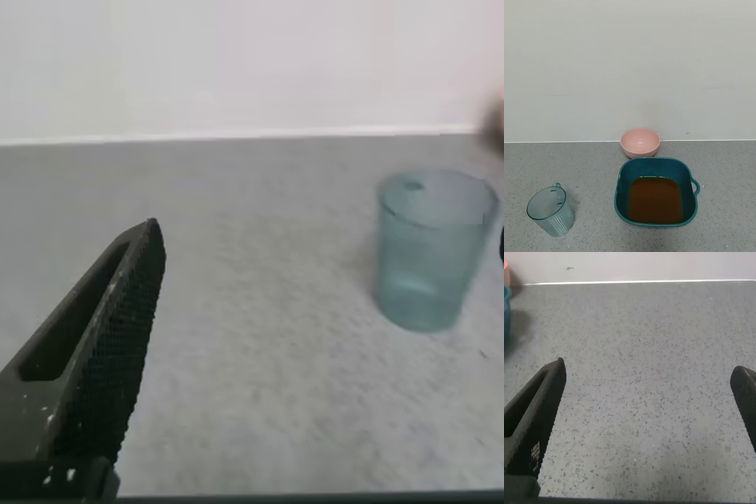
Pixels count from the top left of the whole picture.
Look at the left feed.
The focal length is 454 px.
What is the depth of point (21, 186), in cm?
57.1
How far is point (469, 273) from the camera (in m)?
0.34
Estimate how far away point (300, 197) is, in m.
0.53
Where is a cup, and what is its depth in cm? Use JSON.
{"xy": [431, 251], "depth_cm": 31.5}
